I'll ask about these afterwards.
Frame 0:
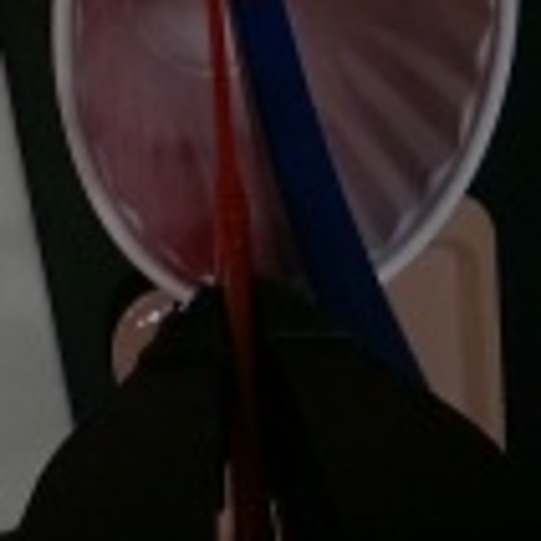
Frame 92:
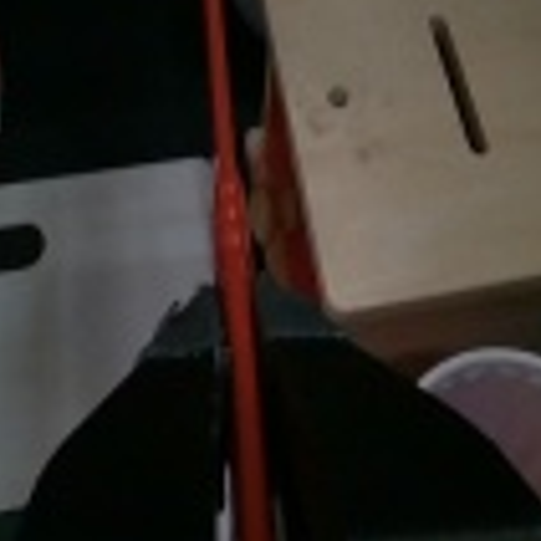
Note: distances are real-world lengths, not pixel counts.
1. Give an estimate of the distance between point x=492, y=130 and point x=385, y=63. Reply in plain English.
The vector from point x=492, y=130 to point x=385, y=63 has a length of 48 millimetres.
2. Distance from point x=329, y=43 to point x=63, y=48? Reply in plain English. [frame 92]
The Euclidean distance from point x=63, y=48 to point x=329, y=43 measures 207 millimetres.
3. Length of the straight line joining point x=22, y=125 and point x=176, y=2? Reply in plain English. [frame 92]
Point x=22, y=125 and point x=176, y=2 are 117 millimetres apart.
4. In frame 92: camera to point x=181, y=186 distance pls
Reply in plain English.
The depth of point x=181, y=186 is 444 millimetres.
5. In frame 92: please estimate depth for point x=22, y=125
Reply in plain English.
The camera sees point x=22, y=125 at a depth of 452 millimetres.
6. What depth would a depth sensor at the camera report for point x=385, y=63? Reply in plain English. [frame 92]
Point x=385, y=63 lies at roughly 338 millimetres from the camera.
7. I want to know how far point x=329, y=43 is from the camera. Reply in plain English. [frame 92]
Measured from the camera, point x=329, y=43 is 339 millimetres away.
